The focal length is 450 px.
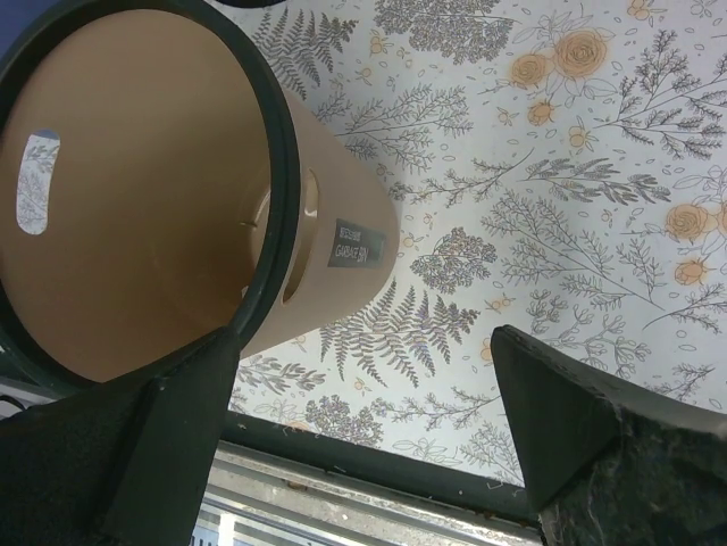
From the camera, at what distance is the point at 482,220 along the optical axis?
0.39 m

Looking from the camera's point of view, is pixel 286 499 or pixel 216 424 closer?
pixel 216 424

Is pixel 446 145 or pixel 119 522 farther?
pixel 446 145

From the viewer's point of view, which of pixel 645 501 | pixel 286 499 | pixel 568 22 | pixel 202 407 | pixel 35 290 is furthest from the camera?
pixel 286 499

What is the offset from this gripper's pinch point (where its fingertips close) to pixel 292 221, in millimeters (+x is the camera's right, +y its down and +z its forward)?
(-29, -41, 30)

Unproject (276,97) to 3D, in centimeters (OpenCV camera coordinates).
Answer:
(-3.6, -7.2, 17.7)

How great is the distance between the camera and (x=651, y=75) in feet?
1.15

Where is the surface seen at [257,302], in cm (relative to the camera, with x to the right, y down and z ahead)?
(-4.4, 0.9, 17.7)

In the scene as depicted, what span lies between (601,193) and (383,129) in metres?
0.20

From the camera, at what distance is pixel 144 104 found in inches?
10.98

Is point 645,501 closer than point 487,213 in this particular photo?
Yes

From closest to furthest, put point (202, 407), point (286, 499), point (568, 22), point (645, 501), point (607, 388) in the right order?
point (645, 501)
point (607, 388)
point (202, 407)
point (568, 22)
point (286, 499)

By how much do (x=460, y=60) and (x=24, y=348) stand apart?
1.266ft

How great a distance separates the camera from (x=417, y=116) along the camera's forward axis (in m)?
0.41

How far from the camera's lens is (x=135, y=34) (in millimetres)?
226

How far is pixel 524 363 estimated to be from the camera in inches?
4.73

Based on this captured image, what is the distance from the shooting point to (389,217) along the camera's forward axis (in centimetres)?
37.5

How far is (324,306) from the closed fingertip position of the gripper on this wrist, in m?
0.12

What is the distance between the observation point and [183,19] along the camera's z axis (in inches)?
7.98

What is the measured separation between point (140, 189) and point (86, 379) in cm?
15.6

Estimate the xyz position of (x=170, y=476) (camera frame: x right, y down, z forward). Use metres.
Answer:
(-0.044, 0.044, 0.099)

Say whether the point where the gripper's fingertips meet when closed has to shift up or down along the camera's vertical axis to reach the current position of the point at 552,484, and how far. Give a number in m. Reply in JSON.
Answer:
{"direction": "down", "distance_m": 0.029}

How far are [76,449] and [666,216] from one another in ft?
1.32

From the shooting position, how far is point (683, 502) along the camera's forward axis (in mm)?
61

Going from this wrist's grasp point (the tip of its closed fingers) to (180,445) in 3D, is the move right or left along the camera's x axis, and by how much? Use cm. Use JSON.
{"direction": "left", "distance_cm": 4.3}

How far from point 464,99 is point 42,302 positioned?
13.82 inches

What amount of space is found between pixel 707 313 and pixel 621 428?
342 millimetres
